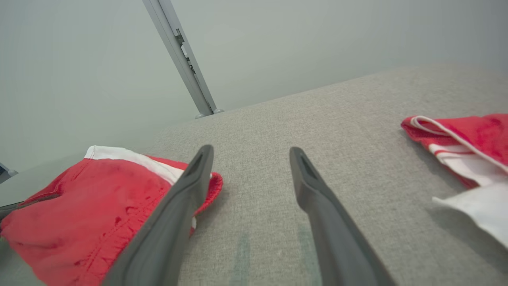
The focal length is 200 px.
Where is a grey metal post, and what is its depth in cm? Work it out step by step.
Position in the image: (178, 55)
Endpoints: (172, 60), (191, 50)
Apparent size = √((191 - 172)² + (60 - 50)²) = 21 px
Actual size ≈ 6.4 cm
Distance from the camera = focal length · actual size / apparent size = 200 · 6.4 / 21 = 61.0 cm
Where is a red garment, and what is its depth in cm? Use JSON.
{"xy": [468, 143], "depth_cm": 13.0}
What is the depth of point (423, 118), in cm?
16.2
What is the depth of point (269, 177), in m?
0.193
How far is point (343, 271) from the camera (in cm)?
5.3
